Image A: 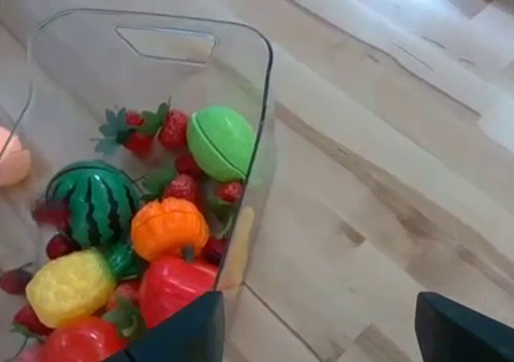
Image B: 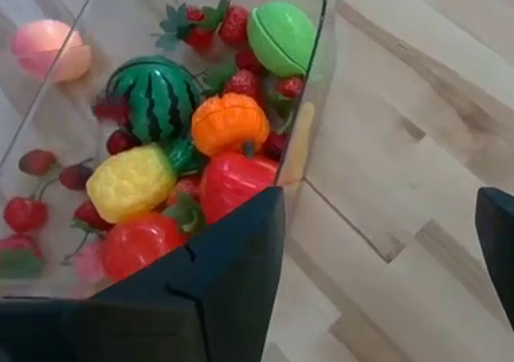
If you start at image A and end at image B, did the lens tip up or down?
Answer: down
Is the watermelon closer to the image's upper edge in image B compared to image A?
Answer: yes
